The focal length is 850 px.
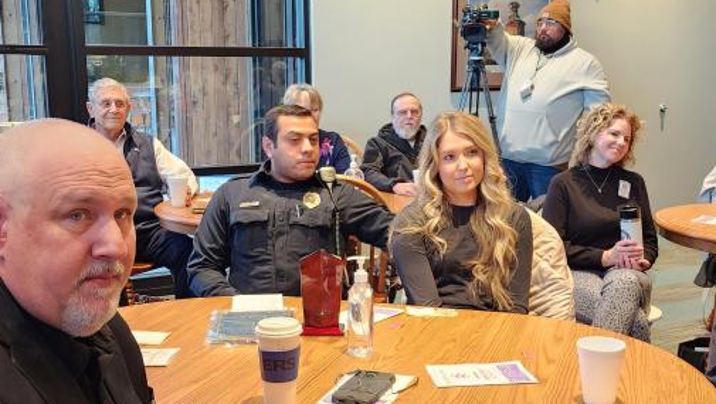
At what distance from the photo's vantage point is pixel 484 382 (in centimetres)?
167

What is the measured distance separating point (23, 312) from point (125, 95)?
3418mm

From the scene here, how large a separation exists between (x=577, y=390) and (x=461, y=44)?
14.8 feet

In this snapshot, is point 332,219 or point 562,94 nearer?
point 332,219

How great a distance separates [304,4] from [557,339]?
3.97m

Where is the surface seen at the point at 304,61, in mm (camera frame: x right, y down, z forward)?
(-343, -905, 5560)

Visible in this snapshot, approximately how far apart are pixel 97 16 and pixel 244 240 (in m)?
2.65

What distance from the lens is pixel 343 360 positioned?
182cm

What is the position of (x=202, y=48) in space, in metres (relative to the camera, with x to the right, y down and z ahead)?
(-0.94, -0.93, 5.27)

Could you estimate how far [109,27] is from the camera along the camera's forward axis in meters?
5.09

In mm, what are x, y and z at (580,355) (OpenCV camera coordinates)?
(412, 283, 1535)

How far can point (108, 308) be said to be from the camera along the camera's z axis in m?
1.08

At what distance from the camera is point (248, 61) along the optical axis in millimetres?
5550

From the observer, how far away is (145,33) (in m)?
5.22

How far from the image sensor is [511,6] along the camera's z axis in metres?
6.03

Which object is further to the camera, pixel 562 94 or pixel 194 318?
pixel 562 94

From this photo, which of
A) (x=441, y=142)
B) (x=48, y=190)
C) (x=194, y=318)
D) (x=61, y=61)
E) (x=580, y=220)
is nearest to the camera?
(x=48, y=190)

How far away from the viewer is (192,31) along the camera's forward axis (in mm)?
5420

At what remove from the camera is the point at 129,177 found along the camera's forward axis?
114 cm

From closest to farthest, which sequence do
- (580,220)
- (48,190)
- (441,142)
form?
(48,190), (441,142), (580,220)

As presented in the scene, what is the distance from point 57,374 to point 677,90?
6.49m

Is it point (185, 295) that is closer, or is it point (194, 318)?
point (194, 318)

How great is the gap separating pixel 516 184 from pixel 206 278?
3.11m
